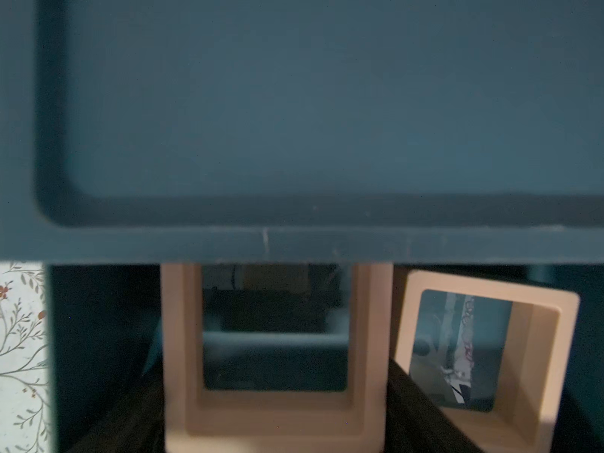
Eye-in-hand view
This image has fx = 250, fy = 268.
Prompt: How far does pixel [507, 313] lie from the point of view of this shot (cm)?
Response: 12.0 cm

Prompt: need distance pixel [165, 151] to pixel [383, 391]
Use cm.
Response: 8.1 cm

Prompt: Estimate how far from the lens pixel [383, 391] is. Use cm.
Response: 7.5 cm

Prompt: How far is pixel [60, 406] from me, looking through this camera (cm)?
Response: 5.8 cm

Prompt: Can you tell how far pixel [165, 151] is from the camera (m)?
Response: 0.047 m

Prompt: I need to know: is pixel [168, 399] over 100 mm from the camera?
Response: no

